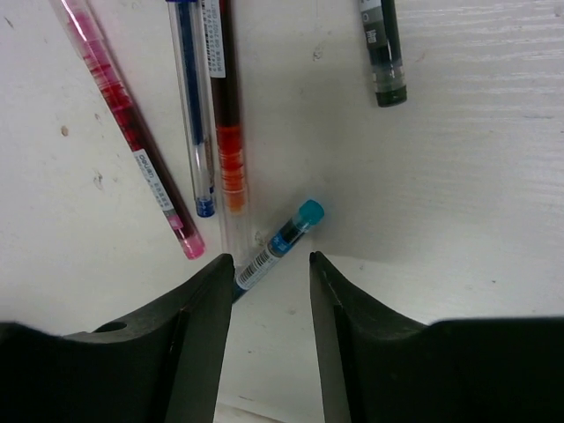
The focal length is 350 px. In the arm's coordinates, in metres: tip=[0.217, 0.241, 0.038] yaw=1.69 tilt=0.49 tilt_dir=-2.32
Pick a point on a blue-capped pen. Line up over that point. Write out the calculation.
Blue-capped pen: pixel (187, 21)
Going straight down, the gripper lands at: (275, 253)
Gap right in the picture ≈ -0.030 m
Gap up in the picture ≈ 0.090 m
Picture right, in the arm's axes = (cos(yaw), sin(yaw)) = (cos(1.69), sin(1.69)) = (-0.119, 0.993)
Picture up, in the arm's axes = (-sin(yaw), cos(yaw)) = (-0.993, -0.119)
Move = gap right × picture right + gap up × picture up = -0.030 × (-0.119, 0.993) + 0.090 × (-0.993, -0.119) = (-0.086, -0.040) m
Goal = tip + move = (0.217, 0.241) + (-0.086, -0.040) = (0.131, 0.201) m
Distance to move = √((-0.086)² + (-0.040)²) = 0.095 m
Already lined up (within 0.02 m)? 0.095 ≥ 0.02, so no
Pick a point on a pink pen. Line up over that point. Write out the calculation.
Pink pen: pixel (77, 19)
Going straight down, the gripper lands at: (275, 253)
Gap right in the picture ≈ -0.077 m
Gap up in the picture ≈ 0.092 m
Picture right, in the arm's axes = (cos(yaw), sin(yaw)) = (cos(1.69), sin(1.69)) = (-0.119, 0.993)
Picture up, in the arm's axes = (-sin(yaw), cos(yaw)) = (-0.993, -0.119)
Move = gap right × picture right + gap up × picture up = -0.077 × (-0.119, 0.993) + 0.092 × (-0.993, -0.119) = (-0.082, -0.087) m
Goal = tip + move = (0.217, 0.241) + (-0.082, -0.087) = (0.135, 0.154) m
Distance to move = √((-0.082)² + (-0.087)²) = 0.120 m
Already lined up (within 0.02 m)? 0.120 ≥ 0.02, so no
